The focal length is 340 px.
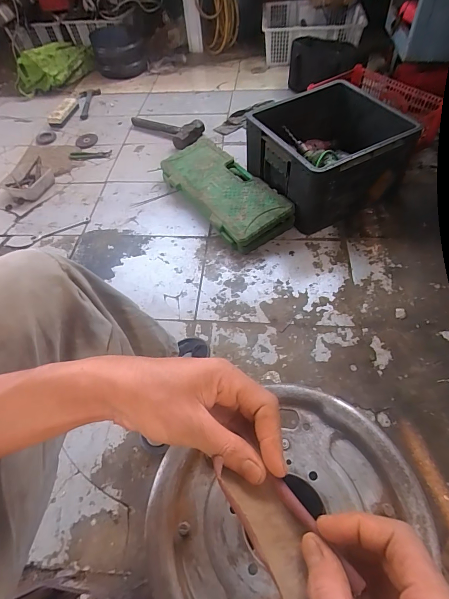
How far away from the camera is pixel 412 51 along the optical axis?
3.873ft

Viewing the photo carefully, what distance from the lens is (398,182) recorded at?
1.065 m

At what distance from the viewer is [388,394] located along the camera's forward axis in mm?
715

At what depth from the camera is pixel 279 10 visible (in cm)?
167.5

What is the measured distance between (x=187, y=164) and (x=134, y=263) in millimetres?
399

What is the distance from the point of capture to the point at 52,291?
33.0 cm

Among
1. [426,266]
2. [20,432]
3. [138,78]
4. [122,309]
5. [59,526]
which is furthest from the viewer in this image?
[138,78]

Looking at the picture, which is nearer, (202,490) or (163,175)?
(202,490)

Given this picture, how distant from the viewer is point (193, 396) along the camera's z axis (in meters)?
0.226

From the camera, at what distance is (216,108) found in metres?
1.485

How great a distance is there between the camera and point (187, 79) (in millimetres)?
1691

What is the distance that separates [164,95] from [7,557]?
1771mm

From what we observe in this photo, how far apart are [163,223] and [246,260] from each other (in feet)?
1.027

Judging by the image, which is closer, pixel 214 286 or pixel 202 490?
pixel 202 490

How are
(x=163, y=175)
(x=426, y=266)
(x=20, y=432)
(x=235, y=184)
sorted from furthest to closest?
(x=163, y=175), (x=235, y=184), (x=426, y=266), (x=20, y=432)

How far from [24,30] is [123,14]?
1.751 ft

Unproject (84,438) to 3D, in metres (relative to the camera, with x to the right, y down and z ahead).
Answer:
(-0.293, 0.290, 0.716)

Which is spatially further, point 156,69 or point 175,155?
point 156,69

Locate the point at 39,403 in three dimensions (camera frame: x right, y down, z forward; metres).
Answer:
(-0.125, 0.070, 0.231)

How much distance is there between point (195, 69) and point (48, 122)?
2.524 ft

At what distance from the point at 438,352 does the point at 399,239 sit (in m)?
0.351

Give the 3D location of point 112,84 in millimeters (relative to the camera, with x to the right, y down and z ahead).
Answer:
(-560, -1076, 1715)

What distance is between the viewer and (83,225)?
1.101m
